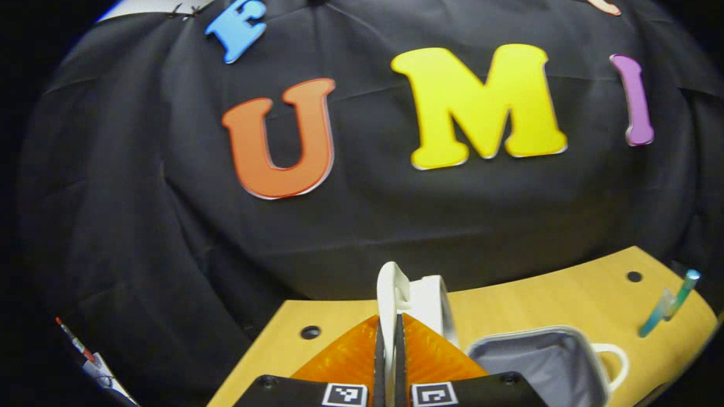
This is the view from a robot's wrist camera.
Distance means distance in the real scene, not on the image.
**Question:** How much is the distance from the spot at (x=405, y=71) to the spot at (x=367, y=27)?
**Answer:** About 17.5 cm.

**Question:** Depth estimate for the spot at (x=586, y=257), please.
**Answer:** That's 49.2 cm.

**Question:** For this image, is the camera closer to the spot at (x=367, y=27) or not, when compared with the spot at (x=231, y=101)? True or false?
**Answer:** true

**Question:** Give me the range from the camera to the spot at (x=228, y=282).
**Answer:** 64.7 cm.

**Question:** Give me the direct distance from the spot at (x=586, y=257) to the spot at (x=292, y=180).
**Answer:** I get 85.0 cm.

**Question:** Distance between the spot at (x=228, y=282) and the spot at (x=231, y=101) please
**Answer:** Best guess: 57.7 cm.

